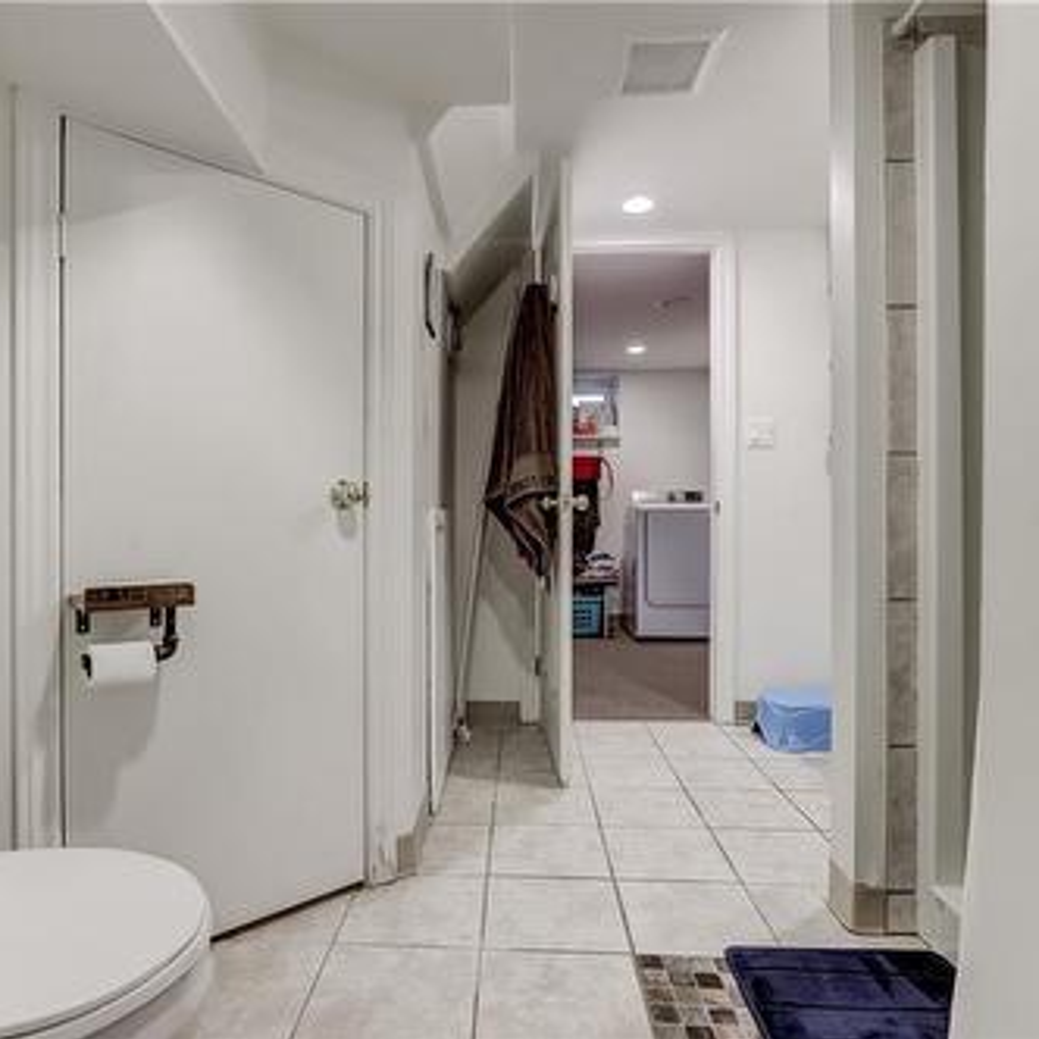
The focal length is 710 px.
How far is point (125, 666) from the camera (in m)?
1.300
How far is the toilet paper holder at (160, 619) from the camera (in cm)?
136.9
